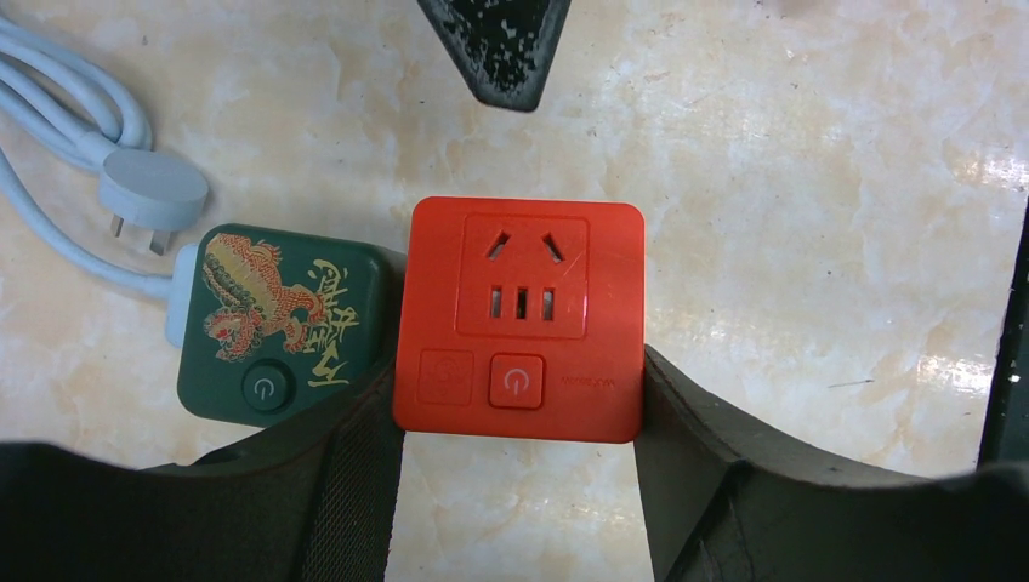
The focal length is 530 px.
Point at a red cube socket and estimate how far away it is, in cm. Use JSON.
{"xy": [519, 352], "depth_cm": 12.5}
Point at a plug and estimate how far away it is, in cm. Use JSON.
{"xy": [152, 190], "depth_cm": 20.7}
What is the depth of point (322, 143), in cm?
23.3
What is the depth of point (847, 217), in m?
0.228
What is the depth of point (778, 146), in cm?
22.9
